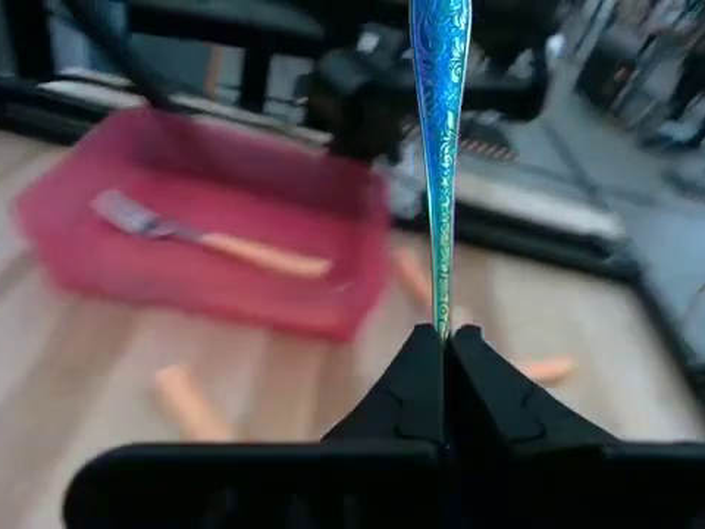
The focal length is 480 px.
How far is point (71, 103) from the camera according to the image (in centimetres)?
53.4

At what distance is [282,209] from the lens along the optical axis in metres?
0.508

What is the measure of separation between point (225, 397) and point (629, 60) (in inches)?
174.03

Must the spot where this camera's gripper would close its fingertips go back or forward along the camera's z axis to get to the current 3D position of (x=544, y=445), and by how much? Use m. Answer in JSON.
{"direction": "back", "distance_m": 0.052}

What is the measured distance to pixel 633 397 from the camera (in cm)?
42.4

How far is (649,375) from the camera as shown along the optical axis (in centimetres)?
45.2

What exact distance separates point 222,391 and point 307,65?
0.710 m

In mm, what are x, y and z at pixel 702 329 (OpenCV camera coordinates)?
(1554, 291, 1970)

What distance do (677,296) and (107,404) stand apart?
2.424m

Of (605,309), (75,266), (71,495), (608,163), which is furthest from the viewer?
(608,163)

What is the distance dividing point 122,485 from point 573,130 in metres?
4.027

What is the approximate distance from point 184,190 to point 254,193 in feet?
0.225

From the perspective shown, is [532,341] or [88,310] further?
[532,341]

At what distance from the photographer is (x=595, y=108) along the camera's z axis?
398.7 centimetres

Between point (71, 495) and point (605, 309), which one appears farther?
point (605, 309)

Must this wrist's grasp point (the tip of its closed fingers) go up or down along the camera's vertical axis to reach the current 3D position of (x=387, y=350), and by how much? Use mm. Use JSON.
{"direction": "down", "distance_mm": 52}

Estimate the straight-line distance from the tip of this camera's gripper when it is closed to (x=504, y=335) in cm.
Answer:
36.2

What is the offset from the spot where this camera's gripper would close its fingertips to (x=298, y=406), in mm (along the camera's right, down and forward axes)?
(-57, 80, 229)

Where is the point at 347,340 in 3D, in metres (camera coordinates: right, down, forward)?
(-0.003, 0.062, 0.390)

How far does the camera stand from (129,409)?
310mm

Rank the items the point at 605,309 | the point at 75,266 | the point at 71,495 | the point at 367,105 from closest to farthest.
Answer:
1. the point at 71,495
2. the point at 75,266
3. the point at 367,105
4. the point at 605,309

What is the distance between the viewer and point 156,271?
352 mm

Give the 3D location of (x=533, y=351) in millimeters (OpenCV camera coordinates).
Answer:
(172, 83, 436)

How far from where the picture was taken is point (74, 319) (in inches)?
13.80

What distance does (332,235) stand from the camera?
49.6 centimetres

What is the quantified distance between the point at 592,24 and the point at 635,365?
4457mm

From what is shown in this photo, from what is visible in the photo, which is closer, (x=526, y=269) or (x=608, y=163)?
(x=526, y=269)
